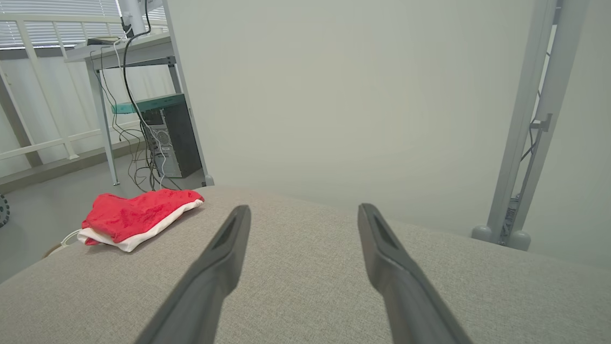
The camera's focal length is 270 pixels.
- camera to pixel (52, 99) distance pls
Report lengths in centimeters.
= 175.1
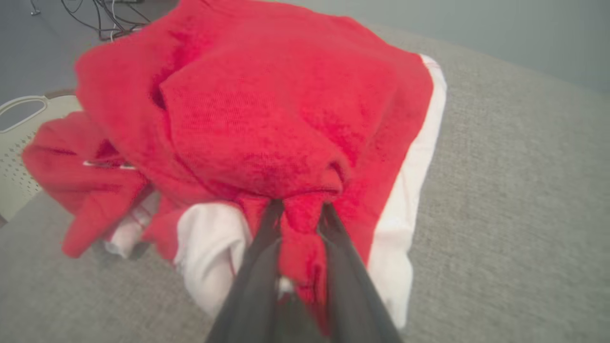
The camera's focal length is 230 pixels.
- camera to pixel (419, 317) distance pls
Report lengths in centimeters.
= 8.4
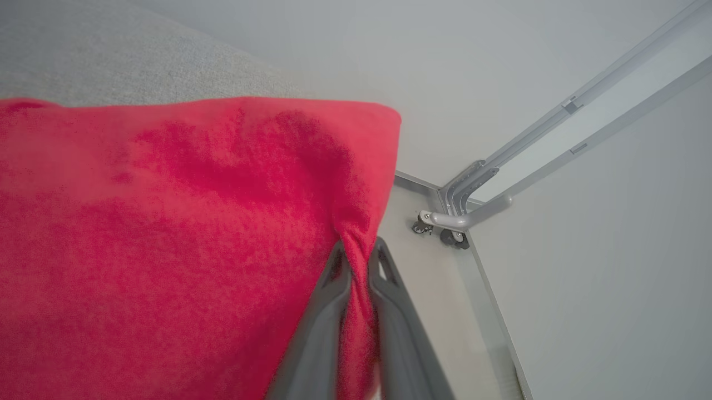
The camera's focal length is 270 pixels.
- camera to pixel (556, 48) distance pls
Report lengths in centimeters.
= 53.2
